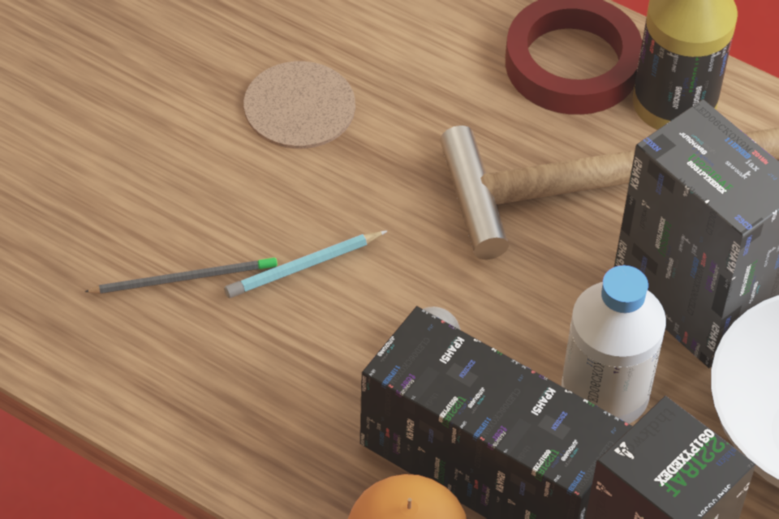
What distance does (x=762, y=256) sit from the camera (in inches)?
58.37

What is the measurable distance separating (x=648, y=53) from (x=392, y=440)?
0.379 metres

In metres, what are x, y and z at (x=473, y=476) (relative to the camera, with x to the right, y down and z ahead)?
(0.056, 0.146, 1.450)

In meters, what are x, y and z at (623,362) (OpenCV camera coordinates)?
(0.158, 0.069, 1.461)

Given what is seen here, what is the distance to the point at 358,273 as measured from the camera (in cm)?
160.3

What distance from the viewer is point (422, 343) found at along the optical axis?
1455 mm

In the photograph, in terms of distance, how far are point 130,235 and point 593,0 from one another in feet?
1.394

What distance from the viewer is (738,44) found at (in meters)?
2.588

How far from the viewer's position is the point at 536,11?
1734 millimetres

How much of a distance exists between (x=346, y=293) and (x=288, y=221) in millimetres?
80

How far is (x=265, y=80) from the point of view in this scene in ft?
5.608

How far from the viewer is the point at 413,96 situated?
1.709 m

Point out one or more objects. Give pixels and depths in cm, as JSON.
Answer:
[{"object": "pencil", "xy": [299, 264], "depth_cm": 159.6}]

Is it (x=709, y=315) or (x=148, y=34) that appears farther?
(x=148, y=34)

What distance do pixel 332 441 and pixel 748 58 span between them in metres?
1.215

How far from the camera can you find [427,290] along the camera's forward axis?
159.5 cm

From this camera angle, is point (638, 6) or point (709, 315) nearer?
point (709, 315)

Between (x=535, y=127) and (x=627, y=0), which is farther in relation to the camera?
(x=627, y=0)
